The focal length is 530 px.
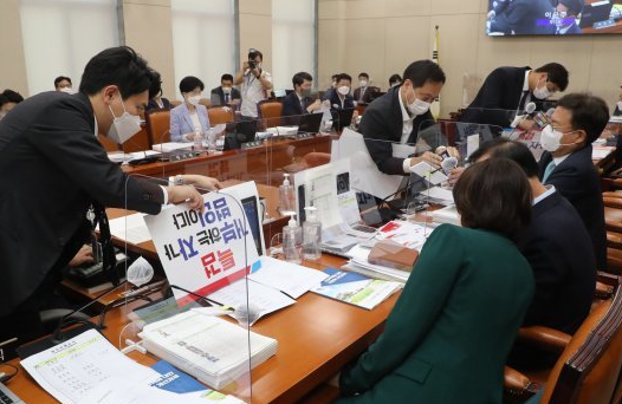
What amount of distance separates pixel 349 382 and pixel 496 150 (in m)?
0.96

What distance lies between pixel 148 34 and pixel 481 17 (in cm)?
544

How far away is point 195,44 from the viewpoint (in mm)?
8380

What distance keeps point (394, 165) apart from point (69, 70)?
5774 millimetres

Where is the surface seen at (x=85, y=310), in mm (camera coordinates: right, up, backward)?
(-716, -344, -1658)

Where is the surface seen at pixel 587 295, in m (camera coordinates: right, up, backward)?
(0.89, -0.30, -1.68)

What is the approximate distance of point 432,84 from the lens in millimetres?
2764

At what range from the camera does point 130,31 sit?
23.9 ft

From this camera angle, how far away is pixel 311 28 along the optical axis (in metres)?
10.8

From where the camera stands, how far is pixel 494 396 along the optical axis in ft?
4.25

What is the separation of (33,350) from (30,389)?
0.53 ft

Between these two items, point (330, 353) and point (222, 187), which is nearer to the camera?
point (330, 353)

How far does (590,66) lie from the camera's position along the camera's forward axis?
803cm

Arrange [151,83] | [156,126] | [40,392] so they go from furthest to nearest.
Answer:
[156,126] → [151,83] → [40,392]

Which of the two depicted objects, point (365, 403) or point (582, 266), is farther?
point (582, 266)

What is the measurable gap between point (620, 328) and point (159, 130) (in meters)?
4.28

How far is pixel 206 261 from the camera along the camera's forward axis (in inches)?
61.0

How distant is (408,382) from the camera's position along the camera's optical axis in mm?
1257

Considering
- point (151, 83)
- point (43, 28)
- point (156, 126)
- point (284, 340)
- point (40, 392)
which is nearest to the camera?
point (40, 392)

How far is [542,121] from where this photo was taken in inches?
126

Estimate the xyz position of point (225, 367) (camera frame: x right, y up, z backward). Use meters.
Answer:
(-0.20, -0.39, -1.21)

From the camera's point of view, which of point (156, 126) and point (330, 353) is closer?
point (330, 353)

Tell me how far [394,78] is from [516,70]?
193 inches
